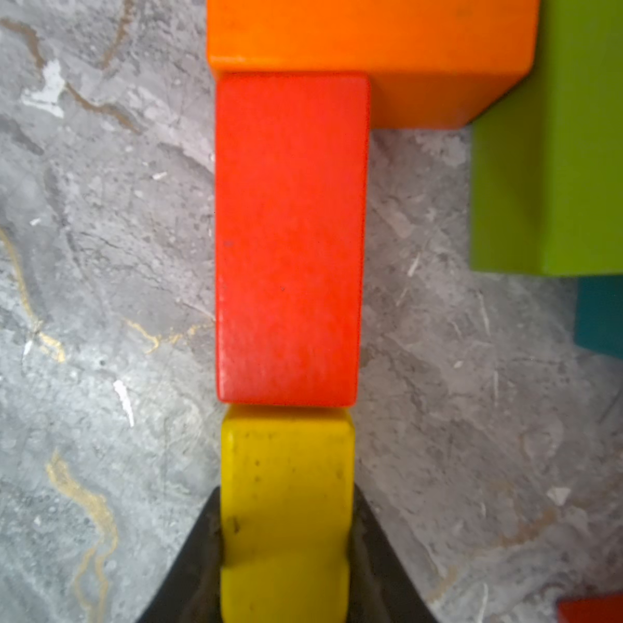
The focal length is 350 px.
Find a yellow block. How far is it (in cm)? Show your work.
Pixel: (288, 448)
Opposite edges: (221, 513), (351, 516)
Size in pixels = sqrt((351 - 221)**2 + (516 - 513)**2) = 130 px
True size ~ 2.8 cm
Depth = focal length * true size / size in pixels = 350 * 2.8 / 130 = 7.5 cm
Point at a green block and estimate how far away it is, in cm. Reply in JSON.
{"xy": [593, 144], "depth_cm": 6.3}
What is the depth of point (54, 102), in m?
0.10
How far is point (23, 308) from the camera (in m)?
0.10
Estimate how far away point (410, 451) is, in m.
0.10
